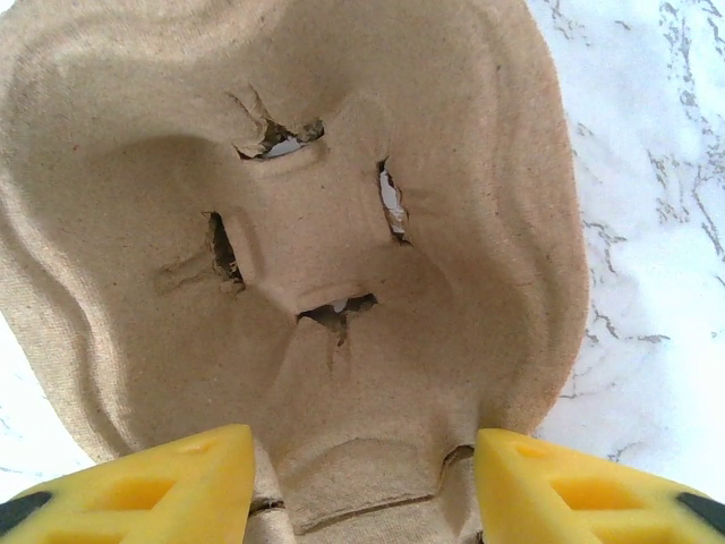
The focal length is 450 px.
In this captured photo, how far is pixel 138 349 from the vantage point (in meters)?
0.09

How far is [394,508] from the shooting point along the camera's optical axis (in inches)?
3.49

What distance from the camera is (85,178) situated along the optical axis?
86mm

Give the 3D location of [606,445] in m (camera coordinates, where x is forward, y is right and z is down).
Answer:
(0.161, 0.089, 0.062)

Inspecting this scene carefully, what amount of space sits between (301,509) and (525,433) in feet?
0.16

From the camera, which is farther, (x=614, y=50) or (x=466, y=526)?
(x=614, y=50)

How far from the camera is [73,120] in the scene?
79mm

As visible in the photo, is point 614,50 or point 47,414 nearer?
point 614,50

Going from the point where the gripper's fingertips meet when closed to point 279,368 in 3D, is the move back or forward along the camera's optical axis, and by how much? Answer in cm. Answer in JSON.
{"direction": "forward", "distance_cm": 2.0}

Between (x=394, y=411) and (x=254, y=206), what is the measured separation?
63 mm

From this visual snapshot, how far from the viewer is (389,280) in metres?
0.12

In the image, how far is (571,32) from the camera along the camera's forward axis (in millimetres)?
126

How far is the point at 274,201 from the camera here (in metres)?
0.12

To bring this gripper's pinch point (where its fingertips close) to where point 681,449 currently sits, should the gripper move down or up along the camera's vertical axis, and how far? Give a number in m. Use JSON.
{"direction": "down", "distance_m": 0.027}

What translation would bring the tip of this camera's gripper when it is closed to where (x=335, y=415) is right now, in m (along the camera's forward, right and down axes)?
(0.003, -0.006, -0.006)

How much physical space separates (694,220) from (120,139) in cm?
16.3

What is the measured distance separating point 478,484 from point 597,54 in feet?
0.40

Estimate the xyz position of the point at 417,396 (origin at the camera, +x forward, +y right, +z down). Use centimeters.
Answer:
(9.7, 1.2, 2.6)

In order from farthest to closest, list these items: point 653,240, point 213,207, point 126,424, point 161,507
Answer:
point 653,240 → point 213,207 → point 126,424 → point 161,507

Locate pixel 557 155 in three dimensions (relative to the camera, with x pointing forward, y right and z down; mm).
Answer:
(73, 32, -20)

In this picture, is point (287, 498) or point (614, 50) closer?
point (287, 498)

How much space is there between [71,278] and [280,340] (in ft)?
0.17

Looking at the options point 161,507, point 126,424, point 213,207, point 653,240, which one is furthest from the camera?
point 653,240

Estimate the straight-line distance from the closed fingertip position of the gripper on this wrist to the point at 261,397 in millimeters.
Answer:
29

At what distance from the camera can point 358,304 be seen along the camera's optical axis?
12.4 centimetres

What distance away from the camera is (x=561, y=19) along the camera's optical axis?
12.6cm

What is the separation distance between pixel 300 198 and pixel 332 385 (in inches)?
1.91
